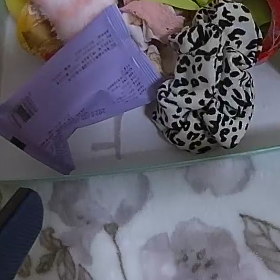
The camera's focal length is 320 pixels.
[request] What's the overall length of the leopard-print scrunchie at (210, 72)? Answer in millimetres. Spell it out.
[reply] Ninety-three millimetres
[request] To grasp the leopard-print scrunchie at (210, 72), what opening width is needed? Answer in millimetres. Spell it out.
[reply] Forty-eight millimetres
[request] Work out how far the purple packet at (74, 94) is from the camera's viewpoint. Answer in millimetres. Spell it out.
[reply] One hundred sixty-five millimetres
